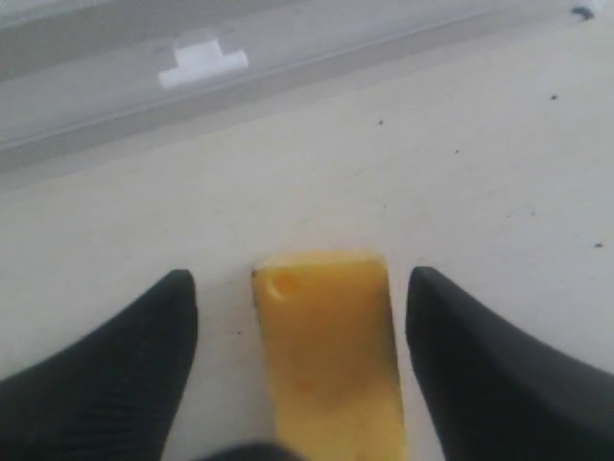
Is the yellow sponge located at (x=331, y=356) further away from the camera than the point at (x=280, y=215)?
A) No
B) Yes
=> A
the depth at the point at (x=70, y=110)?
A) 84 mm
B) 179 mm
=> B
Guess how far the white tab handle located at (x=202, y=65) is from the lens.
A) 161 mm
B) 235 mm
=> A
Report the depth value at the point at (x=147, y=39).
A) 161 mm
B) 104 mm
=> A
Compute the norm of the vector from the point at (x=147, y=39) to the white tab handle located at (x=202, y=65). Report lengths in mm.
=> 21 mm
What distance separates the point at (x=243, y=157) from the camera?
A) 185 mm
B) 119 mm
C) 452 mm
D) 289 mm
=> A
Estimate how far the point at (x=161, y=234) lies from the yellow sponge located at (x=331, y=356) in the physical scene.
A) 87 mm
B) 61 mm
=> A
